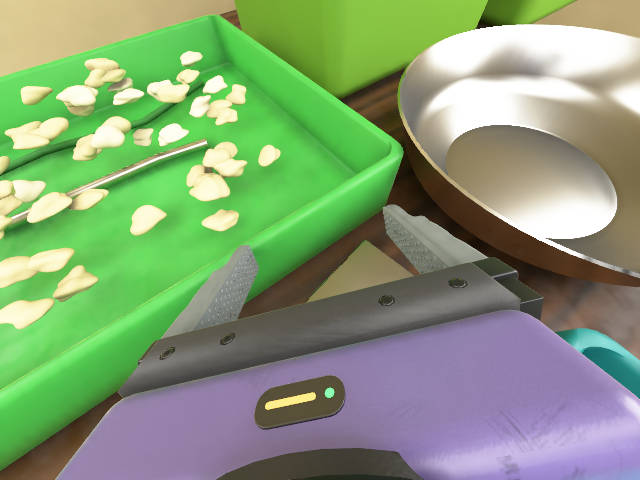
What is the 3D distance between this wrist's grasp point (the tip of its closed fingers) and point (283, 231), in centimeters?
4.1

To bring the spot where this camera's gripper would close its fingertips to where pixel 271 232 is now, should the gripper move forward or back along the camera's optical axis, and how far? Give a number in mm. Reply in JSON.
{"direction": "forward", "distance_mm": 21}

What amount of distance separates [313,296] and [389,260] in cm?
10.8

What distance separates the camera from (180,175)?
0.366 m

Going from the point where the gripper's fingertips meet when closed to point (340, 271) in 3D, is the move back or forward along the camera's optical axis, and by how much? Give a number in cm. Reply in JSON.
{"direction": "forward", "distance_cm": 10.1}

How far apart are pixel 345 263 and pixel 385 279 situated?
0.174 ft

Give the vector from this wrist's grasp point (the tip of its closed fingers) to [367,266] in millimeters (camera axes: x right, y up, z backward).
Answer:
(62, -35, -102)

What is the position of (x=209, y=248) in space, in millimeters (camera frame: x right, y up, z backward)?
(-146, -11, -299)

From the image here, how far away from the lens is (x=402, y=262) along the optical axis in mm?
294

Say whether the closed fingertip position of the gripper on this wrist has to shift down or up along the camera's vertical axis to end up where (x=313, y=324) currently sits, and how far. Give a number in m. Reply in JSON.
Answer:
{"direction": "down", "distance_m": 0.025}

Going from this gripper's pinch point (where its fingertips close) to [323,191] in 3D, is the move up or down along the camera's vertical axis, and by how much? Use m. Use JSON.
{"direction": "up", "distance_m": 0.072}

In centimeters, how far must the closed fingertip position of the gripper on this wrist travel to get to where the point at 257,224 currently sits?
15.6

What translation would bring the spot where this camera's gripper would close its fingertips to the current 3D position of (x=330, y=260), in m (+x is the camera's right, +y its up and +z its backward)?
(0.016, -0.028, -0.114)

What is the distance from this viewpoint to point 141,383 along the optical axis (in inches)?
2.51

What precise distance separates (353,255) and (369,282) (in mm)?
41

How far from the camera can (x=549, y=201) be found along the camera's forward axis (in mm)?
323

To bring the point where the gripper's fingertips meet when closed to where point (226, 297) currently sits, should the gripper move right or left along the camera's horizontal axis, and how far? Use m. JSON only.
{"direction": "left", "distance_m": 0.053}

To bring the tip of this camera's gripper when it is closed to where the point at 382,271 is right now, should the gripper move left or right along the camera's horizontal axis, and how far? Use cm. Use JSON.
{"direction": "right", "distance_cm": 8.0}

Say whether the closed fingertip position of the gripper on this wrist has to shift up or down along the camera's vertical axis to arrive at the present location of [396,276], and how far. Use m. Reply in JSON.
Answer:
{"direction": "down", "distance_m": 0.046}

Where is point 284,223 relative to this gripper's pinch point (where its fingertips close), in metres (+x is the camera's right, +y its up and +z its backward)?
(-0.031, 0.015, -0.025)
